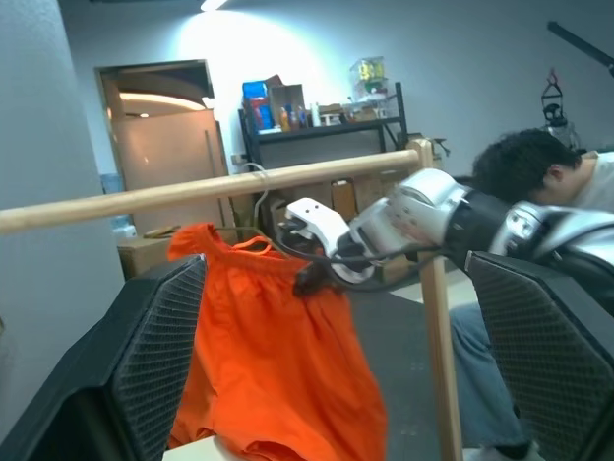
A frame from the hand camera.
> If you measured from the camera, would the wooden rail located at (190, 193) or the surface at (189, 306) be closer?
the surface at (189, 306)
> If you measured from the camera, would the surface at (160, 340) or the surface at (499, 230) be closer?
the surface at (160, 340)
> Would you say the surface at (313, 274) sits under 600 millimetres away from the camera?
yep
> Could you estimate how far the surface at (407, 243) is from the camera, in mm? No need to be exact. Write numbers in words.
three hundred seventy millimetres
> The surface at (342, 274) closer than 200 millimetres to the lens?
nope
> The surface at (399, 232) is less than 730 millimetres from camera, true?
yep
